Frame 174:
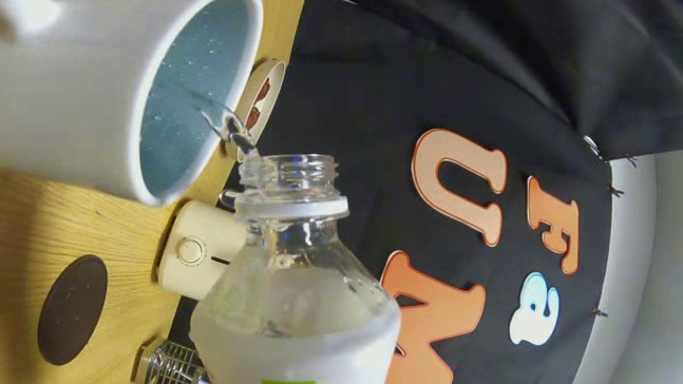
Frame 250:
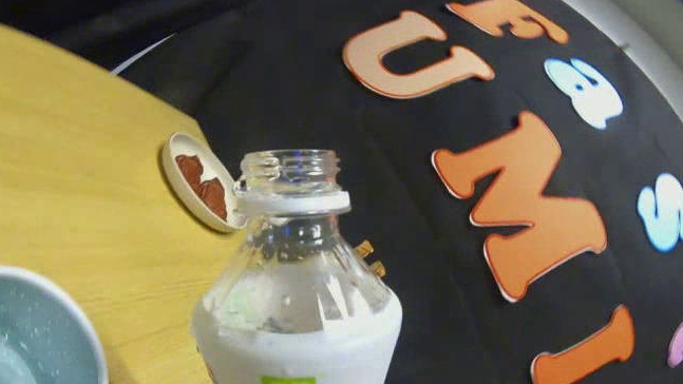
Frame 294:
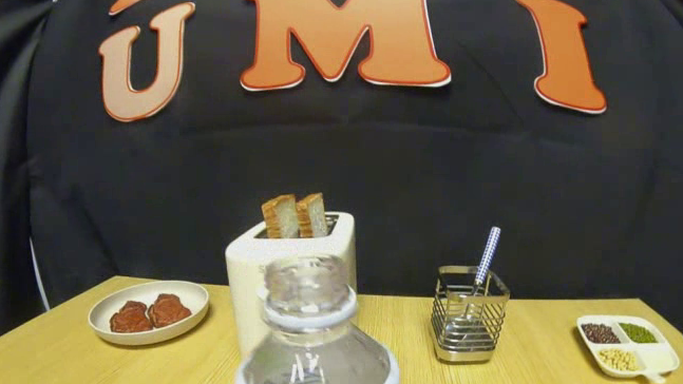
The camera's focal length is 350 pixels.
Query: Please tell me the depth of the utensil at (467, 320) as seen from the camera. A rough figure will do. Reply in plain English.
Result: Roughly 362 mm from the viewpoint.
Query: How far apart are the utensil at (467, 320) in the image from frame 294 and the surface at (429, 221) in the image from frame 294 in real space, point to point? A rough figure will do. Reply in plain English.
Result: I'd say 215 mm.
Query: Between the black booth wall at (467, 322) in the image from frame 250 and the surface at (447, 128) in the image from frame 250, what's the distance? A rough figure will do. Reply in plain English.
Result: It's about 442 mm.
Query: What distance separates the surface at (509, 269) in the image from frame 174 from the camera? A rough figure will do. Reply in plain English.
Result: Estimated at 851 mm.
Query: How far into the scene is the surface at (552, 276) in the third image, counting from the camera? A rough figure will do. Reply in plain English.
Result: Somewhere near 515 mm.
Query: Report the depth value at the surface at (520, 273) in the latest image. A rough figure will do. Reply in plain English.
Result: It's 524 mm away.
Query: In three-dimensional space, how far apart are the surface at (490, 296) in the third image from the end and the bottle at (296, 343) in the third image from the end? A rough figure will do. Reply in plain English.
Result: Roughly 870 mm.
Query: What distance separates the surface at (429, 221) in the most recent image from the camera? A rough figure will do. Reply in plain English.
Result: Roughly 543 mm.
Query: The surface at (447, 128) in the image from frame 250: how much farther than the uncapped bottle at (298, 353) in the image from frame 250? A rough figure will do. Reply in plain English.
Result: The surface at (447, 128) in the image from frame 250 is farther by 624 mm.
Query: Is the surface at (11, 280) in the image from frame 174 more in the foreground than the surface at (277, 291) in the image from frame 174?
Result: Nope.
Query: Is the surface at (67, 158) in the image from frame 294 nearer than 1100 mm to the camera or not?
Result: Yep.
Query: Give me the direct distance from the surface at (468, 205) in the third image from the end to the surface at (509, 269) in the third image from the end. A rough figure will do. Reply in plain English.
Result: Looks like 236 mm.
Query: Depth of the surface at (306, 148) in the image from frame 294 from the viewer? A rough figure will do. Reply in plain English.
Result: The camera is 568 mm from the surface at (306, 148) in the image from frame 294.
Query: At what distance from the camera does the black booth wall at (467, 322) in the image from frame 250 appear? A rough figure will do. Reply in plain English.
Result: That's 578 mm.
